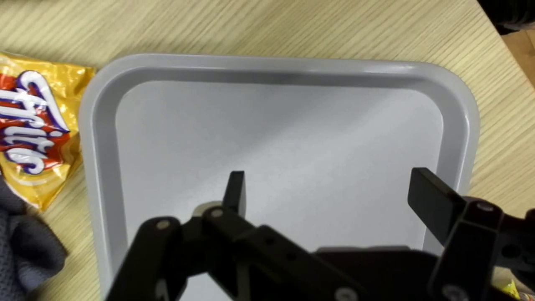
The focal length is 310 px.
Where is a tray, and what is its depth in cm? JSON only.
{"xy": [275, 126], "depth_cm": 25.2}
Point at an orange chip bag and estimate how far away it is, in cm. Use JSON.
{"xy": [34, 120], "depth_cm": 22.3}
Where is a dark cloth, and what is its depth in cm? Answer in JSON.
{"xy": [29, 246], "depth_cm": 25.8}
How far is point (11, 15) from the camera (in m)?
0.224
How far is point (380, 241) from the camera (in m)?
0.284
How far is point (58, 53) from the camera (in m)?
0.233
